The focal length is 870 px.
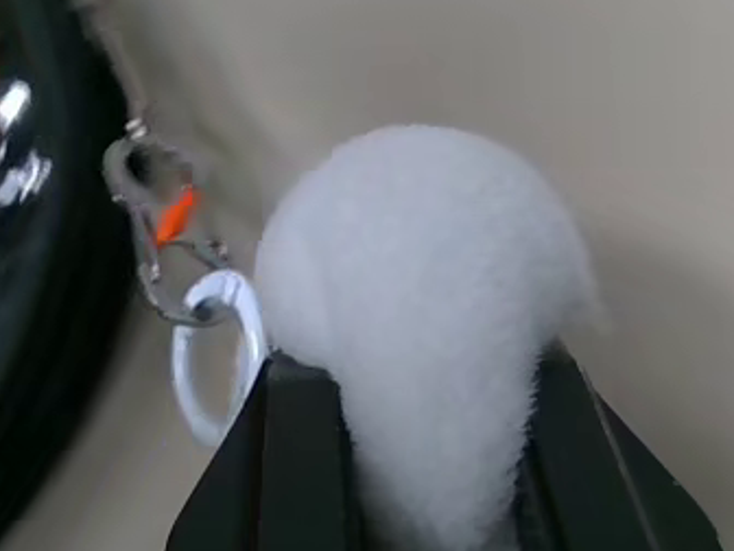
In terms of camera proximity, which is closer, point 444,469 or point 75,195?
point 444,469

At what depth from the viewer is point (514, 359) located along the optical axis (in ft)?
0.235

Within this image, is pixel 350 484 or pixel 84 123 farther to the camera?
pixel 84 123

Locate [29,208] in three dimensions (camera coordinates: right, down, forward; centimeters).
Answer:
(-5.2, -1.0, 13.1)

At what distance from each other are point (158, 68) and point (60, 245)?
0.039m

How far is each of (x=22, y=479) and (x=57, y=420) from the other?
0.010 meters

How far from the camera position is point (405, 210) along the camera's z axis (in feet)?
0.251

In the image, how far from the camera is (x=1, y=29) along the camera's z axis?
13.8cm

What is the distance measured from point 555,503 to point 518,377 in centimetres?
1.2

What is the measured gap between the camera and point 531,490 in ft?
0.217

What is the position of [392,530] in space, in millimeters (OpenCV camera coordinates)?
(2, 20, 68)

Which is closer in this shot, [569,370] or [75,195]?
[569,370]

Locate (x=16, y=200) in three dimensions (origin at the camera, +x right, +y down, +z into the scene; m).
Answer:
(-0.055, -0.012, 0.132)

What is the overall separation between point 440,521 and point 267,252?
0.103 ft

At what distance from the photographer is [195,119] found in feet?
0.480

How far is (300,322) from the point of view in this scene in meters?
0.078

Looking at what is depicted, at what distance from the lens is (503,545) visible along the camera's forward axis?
0.068 metres

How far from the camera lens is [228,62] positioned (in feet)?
0.490

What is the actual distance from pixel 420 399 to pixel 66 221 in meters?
0.081

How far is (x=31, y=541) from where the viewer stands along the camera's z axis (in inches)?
5.34
